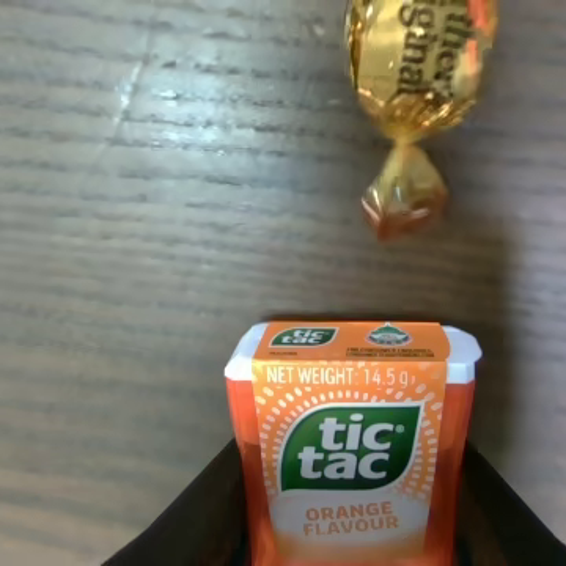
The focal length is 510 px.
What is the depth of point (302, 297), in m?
0.10
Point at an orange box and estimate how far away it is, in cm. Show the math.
Position in the image: (349, 390)
Edge pixels: (239, 444), (464, 444)
Size in pixels = 464 - 239 = 225 px
True size ~ 3.4 cm
Depth = focal length * true size / size in pixels = 510 * 3.4 / 225 = 7.7 cm
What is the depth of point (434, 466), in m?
0.08
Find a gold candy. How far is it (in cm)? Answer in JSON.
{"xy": [420, 40], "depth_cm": 7.3}
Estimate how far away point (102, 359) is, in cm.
10.0
